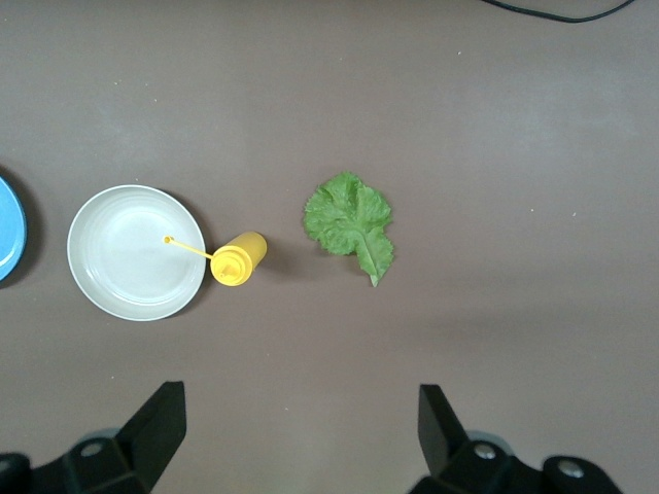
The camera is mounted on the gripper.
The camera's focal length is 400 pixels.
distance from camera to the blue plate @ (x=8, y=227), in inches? 22.3 in
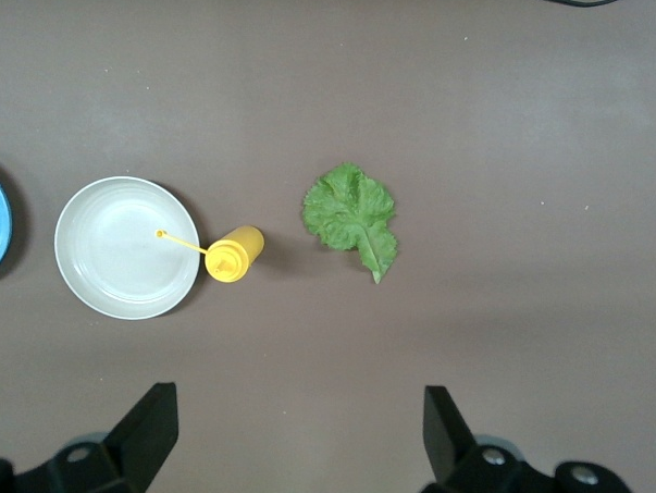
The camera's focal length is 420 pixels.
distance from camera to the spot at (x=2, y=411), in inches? 25.0 in
